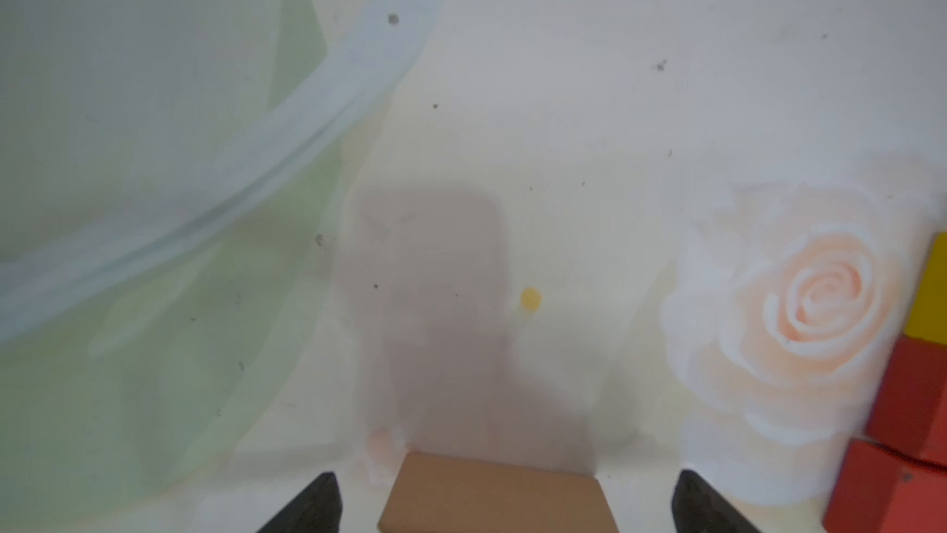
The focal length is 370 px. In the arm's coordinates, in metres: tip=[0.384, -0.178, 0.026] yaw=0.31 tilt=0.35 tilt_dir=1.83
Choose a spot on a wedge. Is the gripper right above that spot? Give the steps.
Wedge: at (504, 531)
Where the gripper would land: (511, 495)
Offset right in the picture ≈ -0.002 m
Offset up in the picture ≈ -0.003 m
Picture right, in the arm's axes = (cos(yaw), sin(yaw)) = (cos(0.31), sin(0.31)) = (0.952, 0.305)
Picture up, in the arm's axes = (-sin(yaw), cos(yaw)) = (-0.305, 0.952)
Move = offset right * picture right + offset up * picture up = -0.002 * (0.952, 0.305) + (-0.003) * (-0.305, 0.952) = (-0.001, -0.003) m
Target = tip + move = (0.384, -0.178) + (-0.001, -0.003) = (0.383, -0.181) m
Length of the move = sqrt((-0.001)^2 + (-0.003)^2) = 0.003 m
Lined up (within 0.02 m)? 0.003 < 0.02, so yes
